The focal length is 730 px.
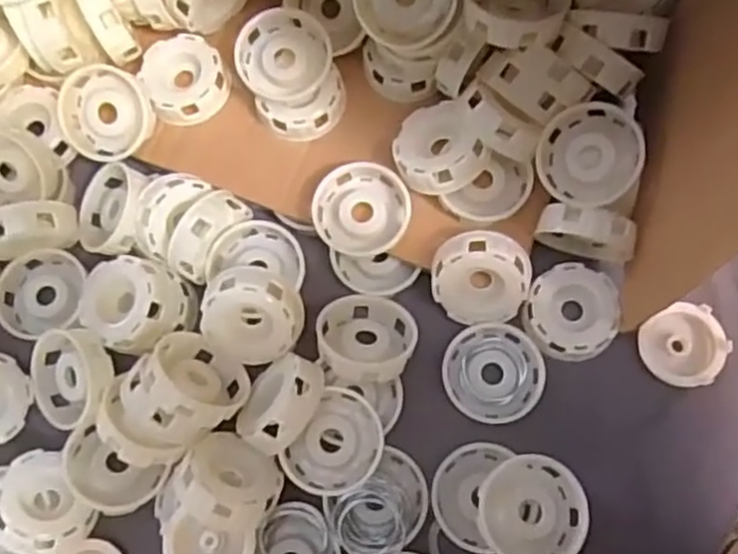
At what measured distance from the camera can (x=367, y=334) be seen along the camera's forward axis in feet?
1.505

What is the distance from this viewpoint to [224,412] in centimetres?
43.2

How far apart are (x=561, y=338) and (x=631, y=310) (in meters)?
0.045

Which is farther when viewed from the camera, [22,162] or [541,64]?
[22,162]

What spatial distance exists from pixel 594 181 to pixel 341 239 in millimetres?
162

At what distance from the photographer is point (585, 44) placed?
42.8 centimetres

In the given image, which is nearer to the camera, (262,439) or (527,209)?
(262,439)

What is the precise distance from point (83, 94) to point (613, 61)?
346mm

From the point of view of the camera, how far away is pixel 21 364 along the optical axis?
1.526 feet

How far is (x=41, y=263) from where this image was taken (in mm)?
508

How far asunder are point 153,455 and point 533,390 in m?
0.232

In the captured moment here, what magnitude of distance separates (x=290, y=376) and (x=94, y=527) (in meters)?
0.152

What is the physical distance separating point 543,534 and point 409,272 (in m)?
0.178

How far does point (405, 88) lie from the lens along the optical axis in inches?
19.13

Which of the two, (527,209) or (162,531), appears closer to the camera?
(162,531)

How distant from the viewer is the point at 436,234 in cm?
47.0

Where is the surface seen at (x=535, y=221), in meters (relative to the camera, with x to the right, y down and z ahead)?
(0.106, -0.035, 0.467)

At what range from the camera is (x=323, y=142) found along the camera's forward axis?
1.648ft

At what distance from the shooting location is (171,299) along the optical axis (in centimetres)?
47.1

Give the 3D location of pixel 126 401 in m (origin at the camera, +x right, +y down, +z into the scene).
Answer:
(-0.142, 0.073, 0.428)

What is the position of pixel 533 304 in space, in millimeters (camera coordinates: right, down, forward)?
(104, 17, 460)
